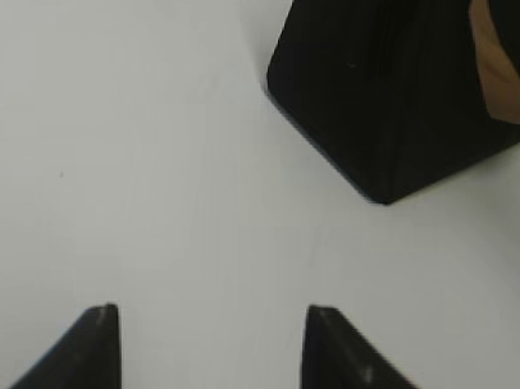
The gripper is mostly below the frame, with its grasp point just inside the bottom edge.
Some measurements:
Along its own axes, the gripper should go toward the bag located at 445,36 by 14.2 cm to the right and 2.3 cm up.
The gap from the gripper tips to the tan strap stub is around 36.5 cm.
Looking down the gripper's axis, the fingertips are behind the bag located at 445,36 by 28.6 cm.
